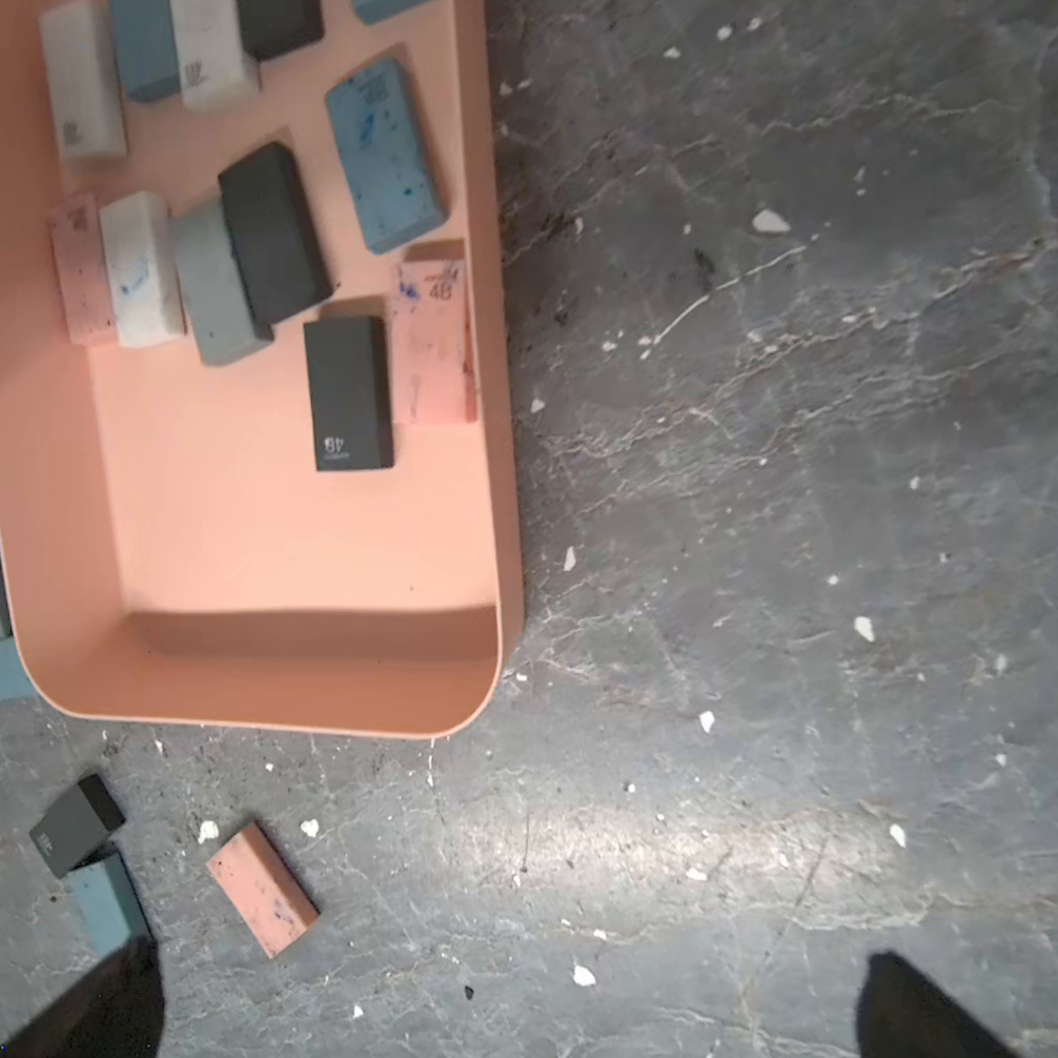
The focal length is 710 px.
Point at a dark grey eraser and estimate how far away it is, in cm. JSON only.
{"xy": [347, 340], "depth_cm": 22.4}
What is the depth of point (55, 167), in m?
0.259
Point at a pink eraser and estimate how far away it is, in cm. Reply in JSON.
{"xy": [74, 226], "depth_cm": 25.6}
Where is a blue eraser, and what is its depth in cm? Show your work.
Pixel: (375, 125)
Edge pixels: (344, 167), (423, 145)
Apparent size = √((423 - 344)² + (167 - 145)²) = 82 px
Actual size ≈ 2.6 cm
Distance = focal length × actual size / apparent size = 710 × 2.6 / 82 = 22.5 cm
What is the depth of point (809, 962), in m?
0.221
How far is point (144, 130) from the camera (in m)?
0.249
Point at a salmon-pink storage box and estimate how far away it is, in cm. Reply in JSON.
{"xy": [228, 586], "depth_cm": 27.0}
